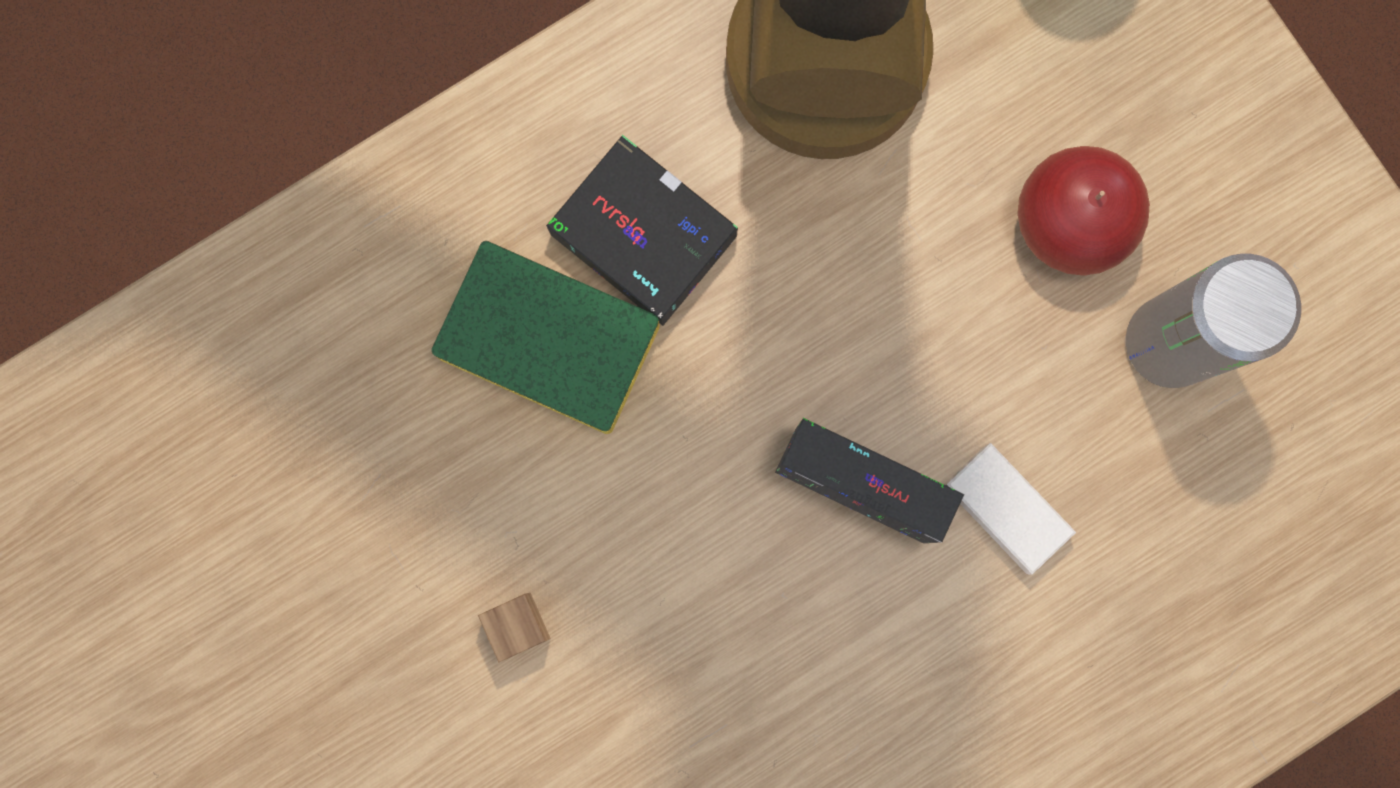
depth of the spot at pixel column 1004, row 337

The spot at pixel column 1004, row 337 sits 0.913 metres from the camera.

hey which is further back, the can at column 1214, row 322 or the spot at pixel column 1313, row 305

Between the can at column 1214, row 322 and the spot at pixel column 1313, row 305, the one lying at greater depth is the spot at pixel column 1313, row 305.

How far away from the viewer does the box at column 869, row 483 sit?

The camera is separated from the box at column 869, row 483 by 0.831 metres.

Find the depth of the cube at column 514, row 627.

The range from the camera to the cube at column 514, row 627 is 0.869 metres.

